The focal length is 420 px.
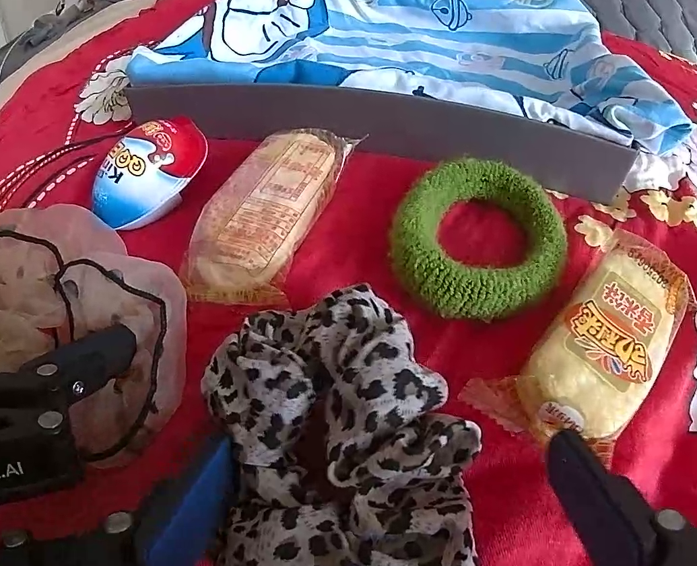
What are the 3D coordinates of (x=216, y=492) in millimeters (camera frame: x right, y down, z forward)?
(-34, 50, 88)

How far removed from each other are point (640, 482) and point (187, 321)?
17.3 cm

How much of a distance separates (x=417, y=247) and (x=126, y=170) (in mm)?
140

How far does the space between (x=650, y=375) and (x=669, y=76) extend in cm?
38.9

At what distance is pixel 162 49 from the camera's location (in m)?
0.238

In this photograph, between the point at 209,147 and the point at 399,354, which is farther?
the point at 209,147

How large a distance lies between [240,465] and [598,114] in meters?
0.209

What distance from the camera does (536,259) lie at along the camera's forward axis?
143 mm

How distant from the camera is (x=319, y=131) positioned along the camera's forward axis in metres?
0.187

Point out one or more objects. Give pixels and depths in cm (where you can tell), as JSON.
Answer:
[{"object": "green ring", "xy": [477, 246]}, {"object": "leopard scrunchie", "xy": [345, 455], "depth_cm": 9.2}, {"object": "snack wrappers", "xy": [608, 347], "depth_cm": 11.1}]

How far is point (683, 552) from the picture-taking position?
0.043 meters

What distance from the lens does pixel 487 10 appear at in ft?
0.944

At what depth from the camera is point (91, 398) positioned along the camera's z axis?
0.395ft

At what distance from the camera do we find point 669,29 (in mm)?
388

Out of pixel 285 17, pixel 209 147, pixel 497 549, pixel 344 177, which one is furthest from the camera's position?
pixel 285 17

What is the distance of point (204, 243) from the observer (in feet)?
0.488

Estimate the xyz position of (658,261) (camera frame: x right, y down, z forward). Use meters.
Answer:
(0.121, -0.011, 0.130)

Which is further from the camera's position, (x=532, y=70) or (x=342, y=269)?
(x=532, y=70)
